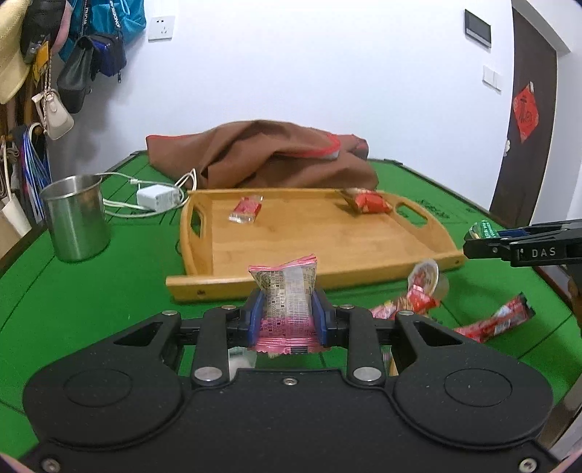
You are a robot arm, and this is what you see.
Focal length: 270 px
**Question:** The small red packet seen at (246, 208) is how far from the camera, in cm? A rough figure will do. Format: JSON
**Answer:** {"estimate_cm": 41}

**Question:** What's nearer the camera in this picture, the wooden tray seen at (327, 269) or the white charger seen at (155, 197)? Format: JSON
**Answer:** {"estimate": "wooden tray"}

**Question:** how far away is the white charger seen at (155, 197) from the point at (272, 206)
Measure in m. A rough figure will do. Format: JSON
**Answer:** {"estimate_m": 0.19}

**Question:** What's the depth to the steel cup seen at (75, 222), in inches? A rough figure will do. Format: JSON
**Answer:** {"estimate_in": 10}

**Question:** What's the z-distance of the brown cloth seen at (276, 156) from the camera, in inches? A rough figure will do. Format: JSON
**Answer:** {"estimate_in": 19}

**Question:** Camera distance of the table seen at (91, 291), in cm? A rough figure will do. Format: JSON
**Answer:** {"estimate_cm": 23}

